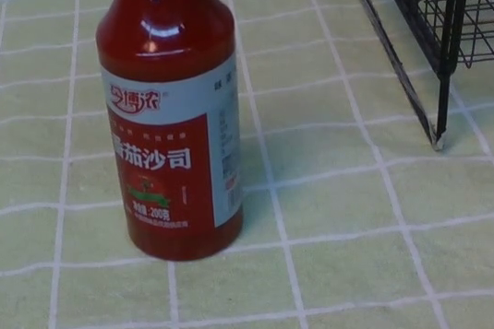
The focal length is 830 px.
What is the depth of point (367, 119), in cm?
40.7
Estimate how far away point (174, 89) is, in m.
0.293
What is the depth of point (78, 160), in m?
0.413
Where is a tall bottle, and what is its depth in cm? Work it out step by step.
Location: (164, 30)
Edges: (104, 86), (238, 79)
Apparent span = √((238 - 104)² + (86 - 79)²) = 134 px
True span ≈ 4.9 cm
Depth = focal length · true span / apparent span = 830 · 4.9 / 134 = 30.4 cm
